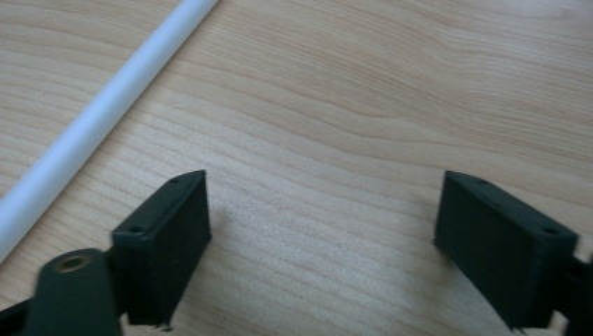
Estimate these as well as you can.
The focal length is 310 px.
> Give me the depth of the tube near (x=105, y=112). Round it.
12 centimetres
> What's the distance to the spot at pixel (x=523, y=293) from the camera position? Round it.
6 centimetres
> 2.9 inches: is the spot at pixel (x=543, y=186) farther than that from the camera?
Yes
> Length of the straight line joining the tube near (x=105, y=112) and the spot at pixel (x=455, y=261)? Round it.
13 centimetres
